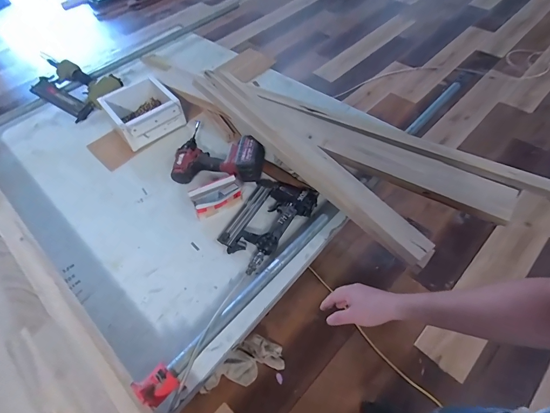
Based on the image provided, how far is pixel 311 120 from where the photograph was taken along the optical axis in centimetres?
89.0

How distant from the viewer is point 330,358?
4.260 ft

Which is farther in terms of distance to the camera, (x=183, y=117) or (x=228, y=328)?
(x=183, y=117)

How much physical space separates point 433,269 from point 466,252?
15.0cm

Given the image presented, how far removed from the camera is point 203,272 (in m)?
0.73

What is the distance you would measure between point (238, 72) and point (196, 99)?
0.26 m

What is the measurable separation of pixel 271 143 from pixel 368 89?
181.0cm

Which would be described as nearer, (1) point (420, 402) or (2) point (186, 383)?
(2) point (186, 383)

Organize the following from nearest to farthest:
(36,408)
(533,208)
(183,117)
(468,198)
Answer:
(36,408) < (468,198) < (183,117) < (533,208)

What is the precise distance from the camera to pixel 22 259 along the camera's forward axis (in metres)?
0.66

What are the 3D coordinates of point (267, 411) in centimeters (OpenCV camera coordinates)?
(-3.1, 77.8, 120.6)

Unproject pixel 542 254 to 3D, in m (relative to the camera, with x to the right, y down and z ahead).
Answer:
(1.217, 0.217, 1.482)

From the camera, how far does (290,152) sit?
0.77 metres

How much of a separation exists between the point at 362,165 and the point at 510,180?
33.6 cm

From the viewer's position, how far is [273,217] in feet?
2.62

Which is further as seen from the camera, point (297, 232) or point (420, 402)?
point (420, 402)

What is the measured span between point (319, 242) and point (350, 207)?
0.12 metres

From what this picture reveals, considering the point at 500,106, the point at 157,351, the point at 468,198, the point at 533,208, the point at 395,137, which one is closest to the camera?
the point at 157,351

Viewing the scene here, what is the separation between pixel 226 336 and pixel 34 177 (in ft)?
2.45

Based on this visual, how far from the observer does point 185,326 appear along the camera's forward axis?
2.170 ft

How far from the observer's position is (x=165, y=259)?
0.74 m

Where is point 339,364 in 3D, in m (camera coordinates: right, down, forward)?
(0.259, 0.637, 1.285)

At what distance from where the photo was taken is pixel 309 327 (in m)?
1.35
